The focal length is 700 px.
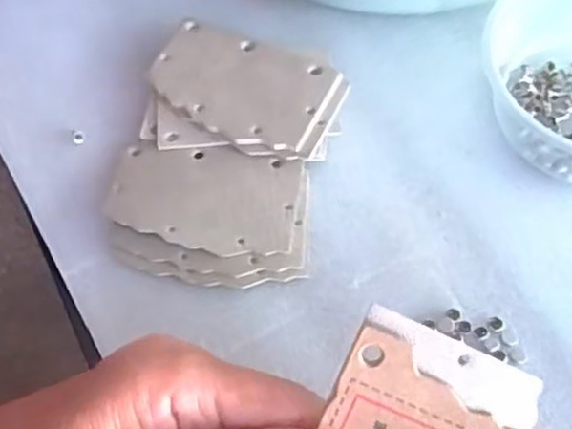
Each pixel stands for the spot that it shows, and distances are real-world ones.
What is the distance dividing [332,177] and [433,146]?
0.052 m

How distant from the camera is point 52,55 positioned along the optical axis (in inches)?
14.49

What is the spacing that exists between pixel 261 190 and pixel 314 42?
0.320ft

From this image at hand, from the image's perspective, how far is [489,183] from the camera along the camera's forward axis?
1.058 feet

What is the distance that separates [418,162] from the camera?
33.0cm

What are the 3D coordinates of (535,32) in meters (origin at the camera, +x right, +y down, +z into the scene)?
(0.123, -0.089, 0.350)

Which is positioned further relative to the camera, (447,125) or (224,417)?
(447,125)

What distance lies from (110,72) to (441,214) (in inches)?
7.05

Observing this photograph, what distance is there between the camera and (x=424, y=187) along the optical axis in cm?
32.3

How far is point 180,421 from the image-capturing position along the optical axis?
0.191 m

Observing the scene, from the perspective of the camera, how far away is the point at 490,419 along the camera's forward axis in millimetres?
182

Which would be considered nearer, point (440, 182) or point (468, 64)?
point (440, 182)

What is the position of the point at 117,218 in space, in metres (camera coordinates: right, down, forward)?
(-0.074, 0.002, 0.312)

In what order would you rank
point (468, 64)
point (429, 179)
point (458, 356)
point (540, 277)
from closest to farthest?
point (458, 356)
point (540, 277)
point (429, 179)
point (468, 64)

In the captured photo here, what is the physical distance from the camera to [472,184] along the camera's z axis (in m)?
0.324

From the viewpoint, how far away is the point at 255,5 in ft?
1.247

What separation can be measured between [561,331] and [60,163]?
23.7 cm

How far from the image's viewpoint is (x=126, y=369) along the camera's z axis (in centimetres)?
19.4

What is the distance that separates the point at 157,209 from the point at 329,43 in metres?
0.130

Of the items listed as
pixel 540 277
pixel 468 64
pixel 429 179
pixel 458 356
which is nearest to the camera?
pixel 458 356

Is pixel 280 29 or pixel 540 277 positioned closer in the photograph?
pixel 540 277

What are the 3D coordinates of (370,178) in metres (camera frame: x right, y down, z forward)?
(0.040, -0.016, 0.325)

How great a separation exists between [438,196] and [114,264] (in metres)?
0.149
